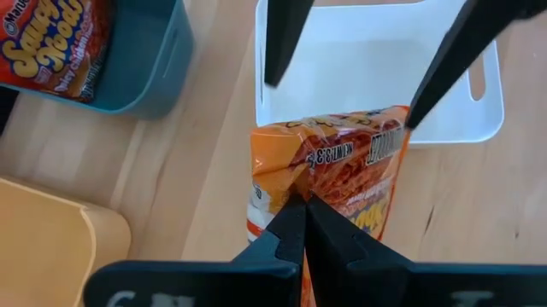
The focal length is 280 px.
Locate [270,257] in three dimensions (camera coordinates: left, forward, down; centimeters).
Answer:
(0.1, 6.0, 2.2)

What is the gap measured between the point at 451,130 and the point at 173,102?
0.30 m

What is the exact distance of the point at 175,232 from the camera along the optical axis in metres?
0.29

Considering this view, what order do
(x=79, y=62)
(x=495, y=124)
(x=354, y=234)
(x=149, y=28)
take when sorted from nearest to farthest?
(x=354, y=234), (x=495, y=124), (x=79, y=62), (x=149, y=28)

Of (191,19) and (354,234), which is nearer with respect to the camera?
(354,234)

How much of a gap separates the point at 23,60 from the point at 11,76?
0.02 meters

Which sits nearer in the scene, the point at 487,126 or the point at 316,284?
the point at 316,284

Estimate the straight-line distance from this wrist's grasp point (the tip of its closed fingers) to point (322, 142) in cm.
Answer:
2.6

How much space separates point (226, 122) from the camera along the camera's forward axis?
0.31m

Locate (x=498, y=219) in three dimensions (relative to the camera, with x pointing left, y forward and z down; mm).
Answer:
(-232, 285, 66)

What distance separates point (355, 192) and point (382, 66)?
0.23 meters

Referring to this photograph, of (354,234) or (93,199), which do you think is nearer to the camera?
(354,234)

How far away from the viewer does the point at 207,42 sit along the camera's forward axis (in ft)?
1.05

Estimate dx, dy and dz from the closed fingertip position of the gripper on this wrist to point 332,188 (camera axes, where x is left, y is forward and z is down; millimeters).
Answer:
(-15, 13, -5)

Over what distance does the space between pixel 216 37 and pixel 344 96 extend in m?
0.16

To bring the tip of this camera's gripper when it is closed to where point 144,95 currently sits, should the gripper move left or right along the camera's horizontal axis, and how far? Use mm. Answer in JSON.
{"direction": "left", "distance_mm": 122}

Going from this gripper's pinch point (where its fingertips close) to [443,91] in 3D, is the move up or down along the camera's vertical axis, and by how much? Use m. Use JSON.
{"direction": "up", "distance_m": 0.047}

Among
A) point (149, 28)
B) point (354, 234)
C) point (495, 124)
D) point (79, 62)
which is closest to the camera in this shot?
point (354, 234)

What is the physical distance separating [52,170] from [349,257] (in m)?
0.36

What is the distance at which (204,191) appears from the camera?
0.30m

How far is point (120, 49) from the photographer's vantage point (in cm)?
31.9

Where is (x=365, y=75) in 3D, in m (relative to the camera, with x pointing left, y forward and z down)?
(-0.100, 0.308, -0.091)

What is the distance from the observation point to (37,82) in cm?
24.7

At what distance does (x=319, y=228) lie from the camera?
3.08 inches

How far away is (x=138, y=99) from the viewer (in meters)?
0.23

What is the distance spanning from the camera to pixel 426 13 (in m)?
0.29

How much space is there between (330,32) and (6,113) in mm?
379
